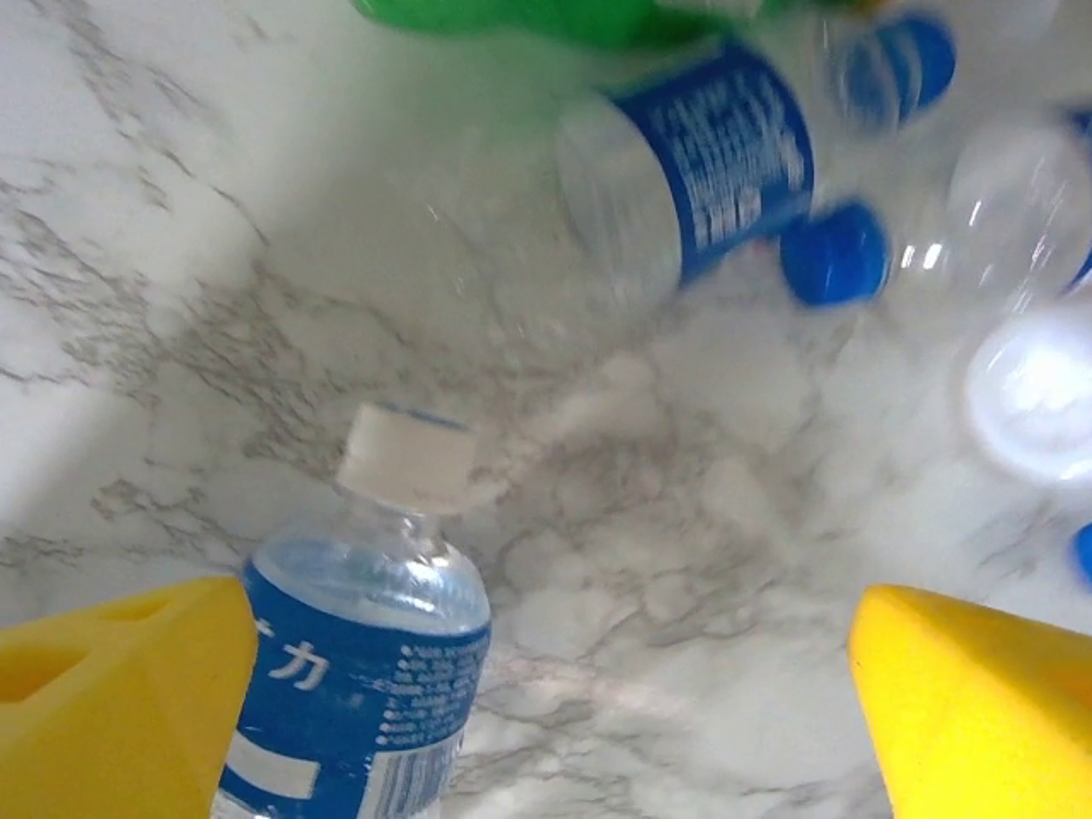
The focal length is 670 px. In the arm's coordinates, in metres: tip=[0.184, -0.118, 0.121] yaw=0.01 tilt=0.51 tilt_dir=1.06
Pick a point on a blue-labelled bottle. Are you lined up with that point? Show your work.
Blue-labelled bottle: at (367, 666)
Where the gripper would land: (454, 478)
Error right in the picture ~ -0.026 m
Error up in the picture ~ -0.027 m
Picture right, in the arm's axes = (cos(yaw), sin(yaw)) = (cos(0.01), sin(0.01)) = (1.000, 0.010)
Picture up, in the arm's axes = (-sin(yaw), cos(yaw)) = (-0.010, 1.000)
Move = error right * picture right + error up * picture up = -0.026 * (1.000, 0.010) + (-0.027) * (-0.010, 1.000) = (-0.026, -0.027) m
Goal = tip + move = (0.184, -0.118) + (-0.026, -0.027) = (0.158, -0.145) m
Distance to move = sqrt((-0.026)**2 + (-0.027)**2) = 0.037 m
Lined up (within 0.02 m)? 0.037 >= 0.02, so no
